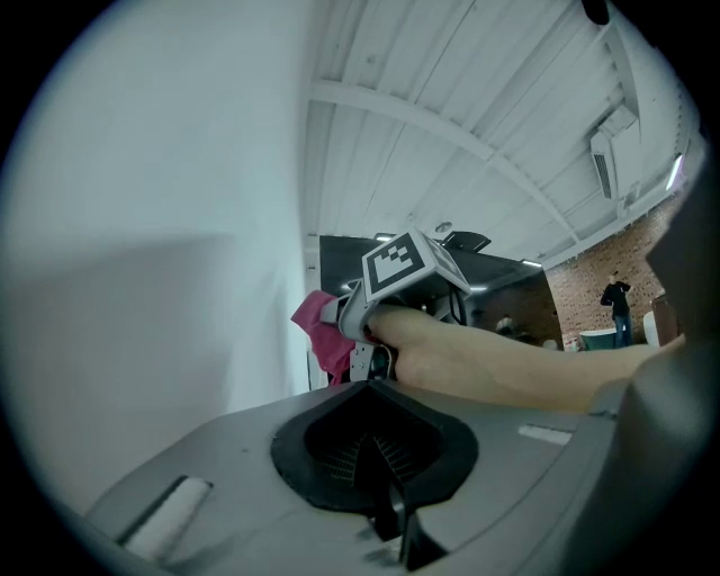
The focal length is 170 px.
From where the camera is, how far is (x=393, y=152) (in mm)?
1169

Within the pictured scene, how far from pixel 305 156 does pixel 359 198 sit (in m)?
0.674

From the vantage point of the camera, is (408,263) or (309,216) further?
(309,216)

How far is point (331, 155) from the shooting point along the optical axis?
1.168m

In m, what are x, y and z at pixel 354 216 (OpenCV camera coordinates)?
(-0.085, -0.862, 1.895)

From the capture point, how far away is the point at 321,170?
50.65 inches

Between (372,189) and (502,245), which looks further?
(502,245)

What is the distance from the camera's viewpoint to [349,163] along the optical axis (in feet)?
4.117

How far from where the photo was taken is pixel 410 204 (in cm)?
175.0

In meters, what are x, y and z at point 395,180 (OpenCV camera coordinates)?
(0.318, -1.049, 1.445)

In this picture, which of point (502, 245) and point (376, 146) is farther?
point (502, 245)

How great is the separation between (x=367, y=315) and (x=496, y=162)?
181.8 cm

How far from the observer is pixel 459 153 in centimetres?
113.7

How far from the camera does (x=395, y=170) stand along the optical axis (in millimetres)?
1338

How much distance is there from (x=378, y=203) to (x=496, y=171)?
4.310ft

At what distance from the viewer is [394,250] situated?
16.1cm

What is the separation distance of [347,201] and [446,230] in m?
1.095
